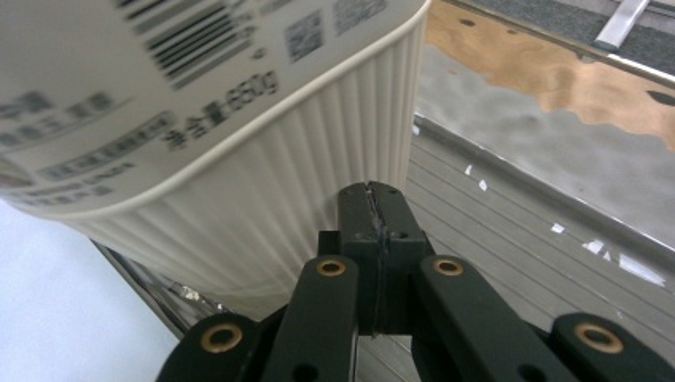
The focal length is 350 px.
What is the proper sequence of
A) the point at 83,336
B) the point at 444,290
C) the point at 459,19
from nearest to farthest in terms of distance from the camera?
the point at 444,290
the point at 459,19
the point at 83,336

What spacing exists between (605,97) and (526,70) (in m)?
0.030

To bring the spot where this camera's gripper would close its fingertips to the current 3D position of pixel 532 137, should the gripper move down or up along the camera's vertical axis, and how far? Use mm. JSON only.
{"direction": "up", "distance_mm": 34}

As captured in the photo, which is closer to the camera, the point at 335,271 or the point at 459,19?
the point at 335,271

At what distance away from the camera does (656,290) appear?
151 millimetres

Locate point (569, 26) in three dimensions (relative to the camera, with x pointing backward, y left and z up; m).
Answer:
(-1.156, -0.786, 0.559)

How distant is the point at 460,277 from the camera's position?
67mm

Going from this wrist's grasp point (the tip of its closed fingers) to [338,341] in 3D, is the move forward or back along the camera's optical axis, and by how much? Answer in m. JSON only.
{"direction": "back", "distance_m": 0.058}

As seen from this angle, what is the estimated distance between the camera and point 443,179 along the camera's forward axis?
0.610 ft

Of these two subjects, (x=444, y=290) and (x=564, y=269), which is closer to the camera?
(x=444, y=290)

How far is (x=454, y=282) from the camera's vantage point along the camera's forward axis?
6.6 cm

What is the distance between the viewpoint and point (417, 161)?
0.192m

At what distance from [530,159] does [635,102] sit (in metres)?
0.056

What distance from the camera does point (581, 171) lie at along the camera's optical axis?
15.9 cm

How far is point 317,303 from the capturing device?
0.062m

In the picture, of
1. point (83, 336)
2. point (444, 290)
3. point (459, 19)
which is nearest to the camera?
point (444, 290)

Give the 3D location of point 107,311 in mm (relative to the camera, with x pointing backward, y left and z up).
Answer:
(-169, 113, -59)

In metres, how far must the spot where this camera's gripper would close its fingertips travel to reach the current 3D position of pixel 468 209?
0.087

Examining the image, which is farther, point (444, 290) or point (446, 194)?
point (446, 194)

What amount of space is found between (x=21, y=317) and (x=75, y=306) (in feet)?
0.089

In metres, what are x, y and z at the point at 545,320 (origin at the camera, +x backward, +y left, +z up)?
(-0.150, -0.091, -0.056)

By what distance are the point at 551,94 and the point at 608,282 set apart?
89 mm

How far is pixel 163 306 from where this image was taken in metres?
0.167

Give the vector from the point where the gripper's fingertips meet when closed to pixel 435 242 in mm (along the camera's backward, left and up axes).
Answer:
(-58, -40, -17)

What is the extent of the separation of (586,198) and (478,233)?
55mm

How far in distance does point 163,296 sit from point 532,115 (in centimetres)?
19.4

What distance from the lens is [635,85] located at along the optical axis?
0.384 feet
